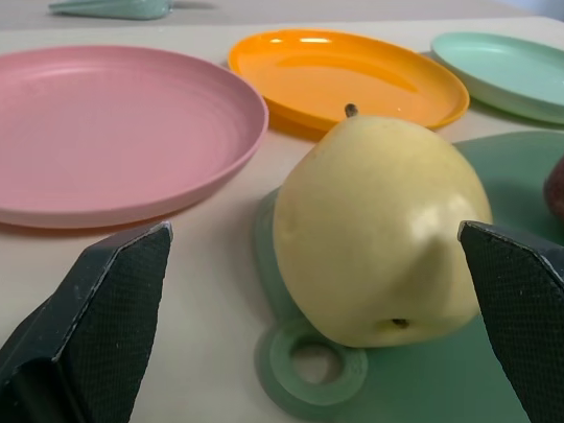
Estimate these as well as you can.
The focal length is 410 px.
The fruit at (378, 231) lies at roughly 11.2 cm from the camera.
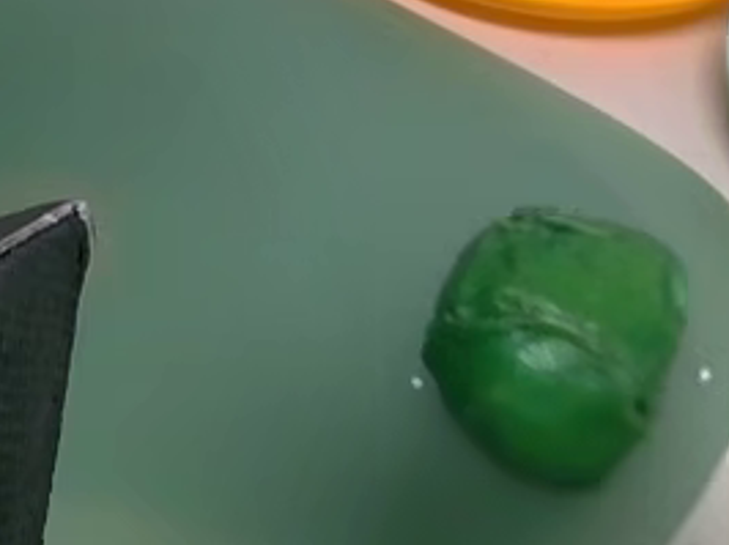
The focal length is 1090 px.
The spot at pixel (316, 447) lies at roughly 24.1 cm from the camera.
